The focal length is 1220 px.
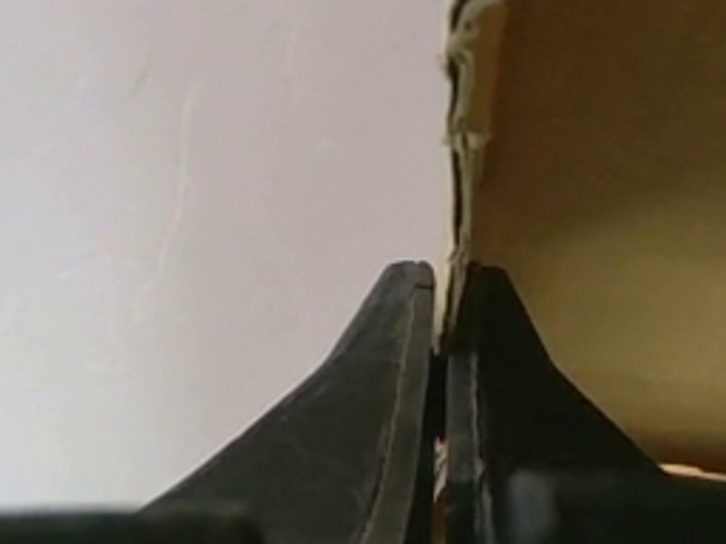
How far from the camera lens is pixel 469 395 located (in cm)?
10.3

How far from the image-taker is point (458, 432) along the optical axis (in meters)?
0.097

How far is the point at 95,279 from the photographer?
626mm

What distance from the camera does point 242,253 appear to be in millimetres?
630

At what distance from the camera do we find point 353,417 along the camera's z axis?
0.324 feet

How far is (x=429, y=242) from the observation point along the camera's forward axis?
636 millimetres

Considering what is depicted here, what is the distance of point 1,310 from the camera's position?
24.60 inches

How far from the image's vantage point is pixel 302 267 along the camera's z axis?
0.634 m

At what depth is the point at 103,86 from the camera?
0.606 metres
